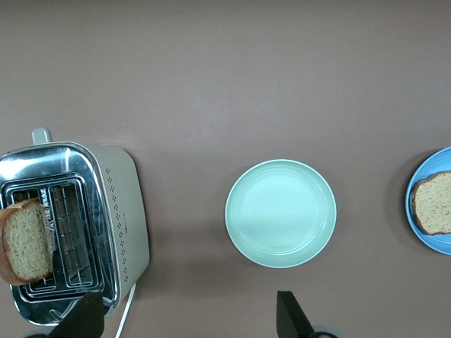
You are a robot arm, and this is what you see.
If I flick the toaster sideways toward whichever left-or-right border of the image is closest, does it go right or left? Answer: left
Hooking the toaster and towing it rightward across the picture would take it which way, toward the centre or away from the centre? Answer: toward the centre
